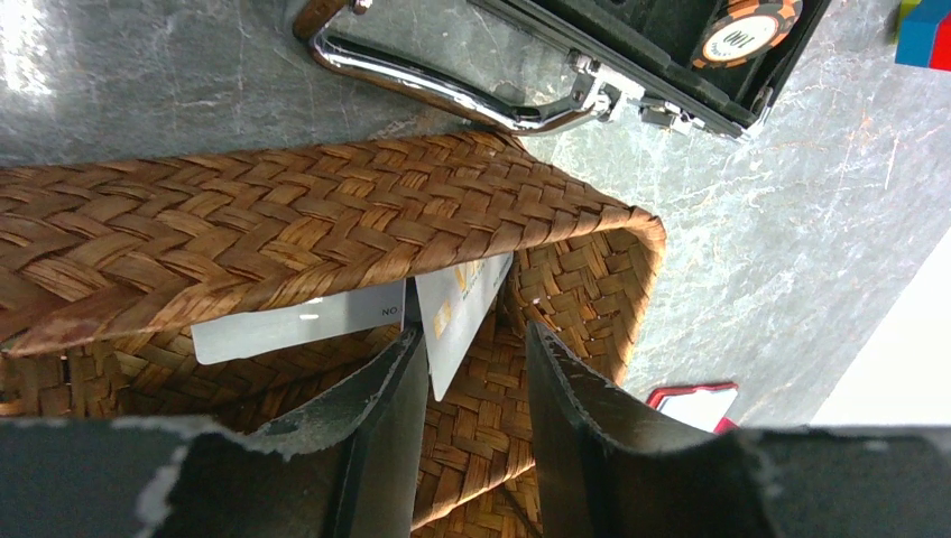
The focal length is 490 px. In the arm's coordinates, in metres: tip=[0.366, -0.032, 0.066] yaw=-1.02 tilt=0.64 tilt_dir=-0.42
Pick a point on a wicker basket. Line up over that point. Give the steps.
Wicker basket: pixel (156, 246)
Spot straight below the gripper: (401, 253)
Error right in the picture ~ -0.072 m
Error up in the picture ~ 0.050 m
Picture right, in the arm's axes = (cos(yaw), sin(yaw)) = (cos(-1.02), sin(-1.02)) = (0.523, -0.852)
Picture up, in the arm's axes = (-sin(yaw), cos(yaw)) = (0.852, 0.523)
Move = error right * picture right + error up * picture up = -0.072 * (0.523, -0.852) + 0.050 * (0.852, 0.523) = (0.005, 0.087) m
Target = tip + move = (0.366, -0.032) + (0.005, 0.087) = (0.371, 0.055) m
Distance to move = sqrt(0.005**2 + 0.087**2) = 0.087 m
Already lined up (within 0.02 m)? 0.087 >= 0.02, so no
